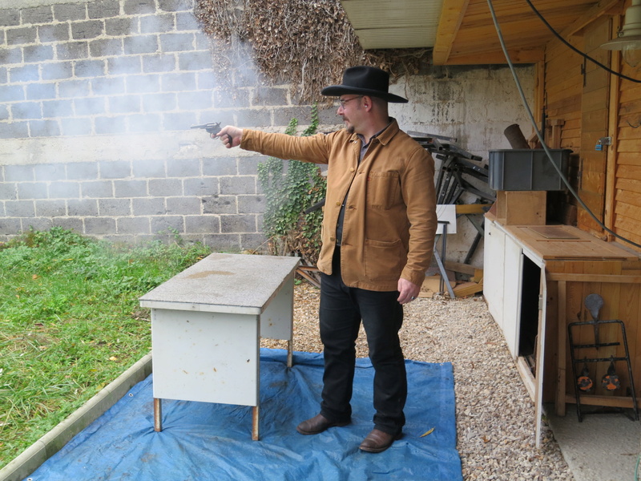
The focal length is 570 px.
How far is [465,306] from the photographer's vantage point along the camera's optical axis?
6059mm

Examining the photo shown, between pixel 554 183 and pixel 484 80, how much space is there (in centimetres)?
234

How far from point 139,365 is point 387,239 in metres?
2.30

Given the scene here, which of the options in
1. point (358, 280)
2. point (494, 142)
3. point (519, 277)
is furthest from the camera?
point (494, 142)

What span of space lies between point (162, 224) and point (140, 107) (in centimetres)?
159

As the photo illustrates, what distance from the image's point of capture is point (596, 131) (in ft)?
14.1

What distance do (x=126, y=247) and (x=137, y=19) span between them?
3.07 m

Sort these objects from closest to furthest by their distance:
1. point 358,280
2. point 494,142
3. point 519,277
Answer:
1. point 358,280
2. point 519,277
3. point 494,142

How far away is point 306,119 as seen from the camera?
719 centimetres

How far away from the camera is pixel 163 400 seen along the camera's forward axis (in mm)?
3854

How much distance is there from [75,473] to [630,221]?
368 centimetres

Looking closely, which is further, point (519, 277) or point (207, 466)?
point (519, 277)

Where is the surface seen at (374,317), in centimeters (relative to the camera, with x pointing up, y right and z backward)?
(-42, 30, -313)

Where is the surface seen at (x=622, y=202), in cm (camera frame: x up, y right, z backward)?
(26, 206, -386)

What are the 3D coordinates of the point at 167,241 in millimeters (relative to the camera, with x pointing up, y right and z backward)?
(-17, -2128, -7836)

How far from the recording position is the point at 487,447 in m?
3.30

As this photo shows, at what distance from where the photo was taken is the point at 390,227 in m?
3.09

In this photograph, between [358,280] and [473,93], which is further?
[473,93]

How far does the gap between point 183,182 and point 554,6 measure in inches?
200

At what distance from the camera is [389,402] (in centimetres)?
327

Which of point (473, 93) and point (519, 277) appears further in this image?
point (473, 93)

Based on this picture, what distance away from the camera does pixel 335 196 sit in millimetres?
3186

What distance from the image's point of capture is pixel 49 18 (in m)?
7.72
